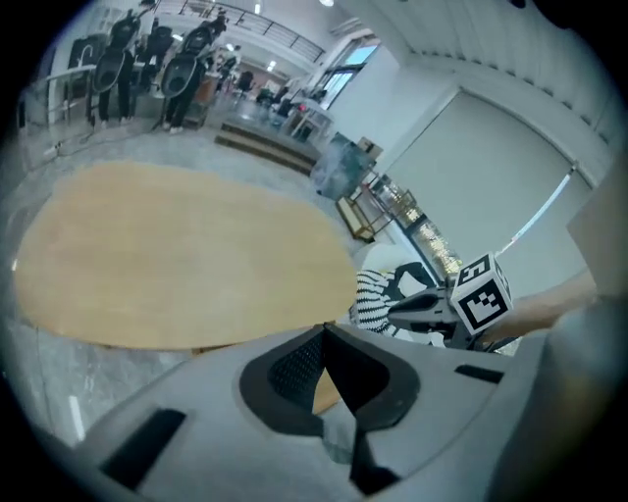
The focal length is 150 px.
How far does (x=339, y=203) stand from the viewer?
6.315ft

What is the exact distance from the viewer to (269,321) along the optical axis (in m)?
0.260

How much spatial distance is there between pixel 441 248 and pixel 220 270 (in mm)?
1983

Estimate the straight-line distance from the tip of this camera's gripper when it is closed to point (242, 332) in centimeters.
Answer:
19.8

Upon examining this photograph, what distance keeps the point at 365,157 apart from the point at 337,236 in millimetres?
1612

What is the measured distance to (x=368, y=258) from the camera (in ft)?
3.807

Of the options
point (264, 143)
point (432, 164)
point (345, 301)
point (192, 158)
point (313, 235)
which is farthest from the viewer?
point (264, 143)

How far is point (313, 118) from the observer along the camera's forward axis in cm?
224.3

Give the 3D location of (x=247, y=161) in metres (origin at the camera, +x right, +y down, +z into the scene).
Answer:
(-0.817, -1.036, 1.455)

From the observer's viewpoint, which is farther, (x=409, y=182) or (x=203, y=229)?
(x=409, y=182)

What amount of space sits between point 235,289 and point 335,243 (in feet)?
1.241

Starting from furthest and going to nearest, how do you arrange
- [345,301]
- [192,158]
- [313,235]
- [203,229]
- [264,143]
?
1. [264,143]
2. [192,158]
3. [313,235]
4. [345,301]
5. [203,229]

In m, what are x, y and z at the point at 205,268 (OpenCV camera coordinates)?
(-0.218, 0.032, 0.245)

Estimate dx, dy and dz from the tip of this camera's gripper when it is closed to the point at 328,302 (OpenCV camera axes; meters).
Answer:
(0.015, 0.076, 0.256)

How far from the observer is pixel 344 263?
510 millimetres

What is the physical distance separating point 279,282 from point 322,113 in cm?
297.8

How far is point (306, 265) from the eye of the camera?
0.402 metres

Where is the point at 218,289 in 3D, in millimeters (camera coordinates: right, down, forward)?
(-185, 70, 239)

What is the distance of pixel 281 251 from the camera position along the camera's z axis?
1.248ft

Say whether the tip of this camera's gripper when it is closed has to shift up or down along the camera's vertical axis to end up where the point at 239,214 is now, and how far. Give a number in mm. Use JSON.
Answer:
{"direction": "up", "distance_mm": 156}

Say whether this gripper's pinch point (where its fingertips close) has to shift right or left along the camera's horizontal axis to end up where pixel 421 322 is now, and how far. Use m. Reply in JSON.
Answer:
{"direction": "right", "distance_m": 0.150}

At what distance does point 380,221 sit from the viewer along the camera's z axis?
1770 millimetres

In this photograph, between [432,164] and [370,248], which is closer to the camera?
[370,248]

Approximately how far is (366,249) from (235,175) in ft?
4.457

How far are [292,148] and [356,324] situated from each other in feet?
8.041

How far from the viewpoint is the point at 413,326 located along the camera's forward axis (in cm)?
20.4

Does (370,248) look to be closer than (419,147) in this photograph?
Yes
